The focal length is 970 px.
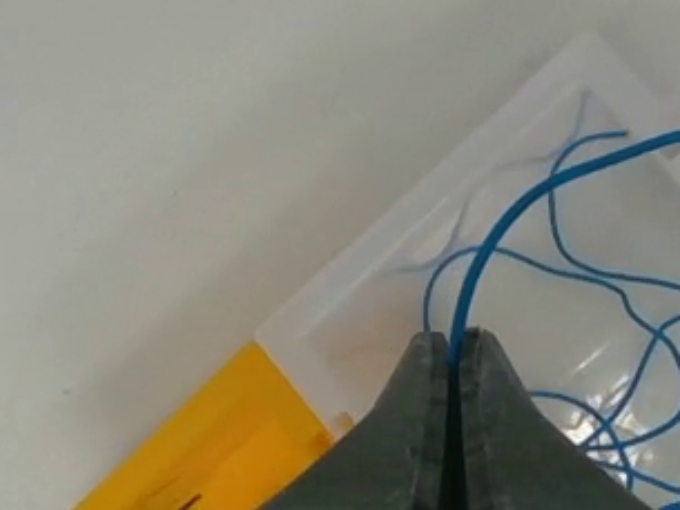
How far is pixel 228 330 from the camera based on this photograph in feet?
1.183

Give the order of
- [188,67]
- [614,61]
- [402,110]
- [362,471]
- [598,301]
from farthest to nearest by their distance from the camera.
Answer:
[188,67]
[402,110]
[598,301]
[614,61]
[362,471]

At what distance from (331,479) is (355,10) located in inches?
10.70

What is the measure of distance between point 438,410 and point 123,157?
28.6 cm

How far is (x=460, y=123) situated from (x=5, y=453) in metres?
0.221

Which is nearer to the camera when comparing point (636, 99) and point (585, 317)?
point (636, 99)

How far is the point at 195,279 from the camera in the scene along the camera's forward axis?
1.197 ft

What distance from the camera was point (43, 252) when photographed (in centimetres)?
38.7

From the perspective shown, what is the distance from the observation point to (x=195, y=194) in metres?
0.364

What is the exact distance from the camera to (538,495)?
8.2cm

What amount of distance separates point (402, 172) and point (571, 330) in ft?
0.261

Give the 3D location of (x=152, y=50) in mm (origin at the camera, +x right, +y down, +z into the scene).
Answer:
(-68, -76, 368)

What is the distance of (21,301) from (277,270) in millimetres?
109

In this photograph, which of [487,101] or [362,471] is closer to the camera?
[362,471]

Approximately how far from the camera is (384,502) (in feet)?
0.272

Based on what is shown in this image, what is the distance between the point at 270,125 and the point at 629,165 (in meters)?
0.129

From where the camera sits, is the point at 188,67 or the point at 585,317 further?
the point at 188,67

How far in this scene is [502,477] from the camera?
0.286ft

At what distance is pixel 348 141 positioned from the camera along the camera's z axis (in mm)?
341

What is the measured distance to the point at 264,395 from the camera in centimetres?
27.2

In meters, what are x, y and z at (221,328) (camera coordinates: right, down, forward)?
(-0.042, 0.027, 0.362)

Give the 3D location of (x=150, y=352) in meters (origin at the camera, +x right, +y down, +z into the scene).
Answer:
(-0.069, 0.036, 0.373)

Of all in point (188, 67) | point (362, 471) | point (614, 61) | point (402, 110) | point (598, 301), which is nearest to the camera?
point (362, 471)
